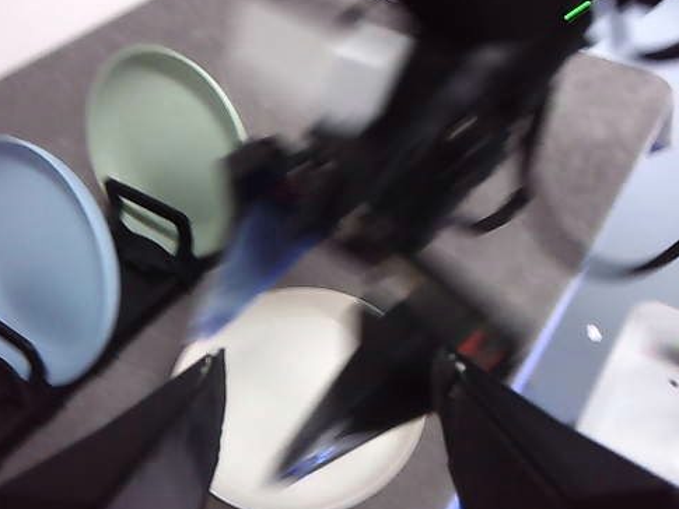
In terms of distance to the camera, which is greater: the blue plate at (28, 255) or the pale green plate at (160, 134)?
pale green plate
What is the distance between the camera and the spot at pixel (3, 204)? Answer in millimeters.
520
Distance of the spot at pixel (185, 365) relative to the blue plate at (28, 255)? Answer in millimeters.
157
Estimate the camera's range to the yellow plate at (294, 386). Answer in millimeters.
530
